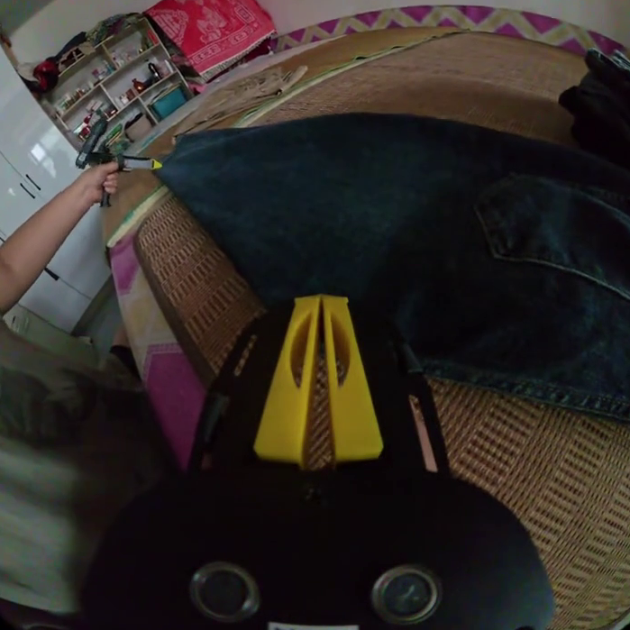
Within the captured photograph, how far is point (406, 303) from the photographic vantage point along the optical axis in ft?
0.733

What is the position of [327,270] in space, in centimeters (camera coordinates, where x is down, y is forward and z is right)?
(-4.8, 27.4, 1.4)

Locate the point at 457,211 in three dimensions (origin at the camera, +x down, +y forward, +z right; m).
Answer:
(-0.110, 0.234, 0.153)

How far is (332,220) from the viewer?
0.981 feet

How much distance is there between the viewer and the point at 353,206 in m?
0.294

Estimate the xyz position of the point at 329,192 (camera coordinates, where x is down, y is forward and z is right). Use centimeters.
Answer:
(-16.5, 31.9, 1.9)

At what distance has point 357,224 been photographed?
0.282 metres

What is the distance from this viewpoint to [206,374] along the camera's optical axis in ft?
1.040

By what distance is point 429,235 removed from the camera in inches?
9.41

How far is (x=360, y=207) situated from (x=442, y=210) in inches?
3.83

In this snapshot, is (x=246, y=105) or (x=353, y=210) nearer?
(x=353, y=210)

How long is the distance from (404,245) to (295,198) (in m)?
0.178

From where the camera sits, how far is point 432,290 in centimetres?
21.6

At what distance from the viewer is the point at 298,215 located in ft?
1.062

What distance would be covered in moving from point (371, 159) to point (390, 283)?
0.639 ft

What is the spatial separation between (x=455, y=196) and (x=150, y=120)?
11.268 feet

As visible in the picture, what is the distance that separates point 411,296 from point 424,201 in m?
0.123

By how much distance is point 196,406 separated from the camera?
304 mm

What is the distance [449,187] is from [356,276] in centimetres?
15.9
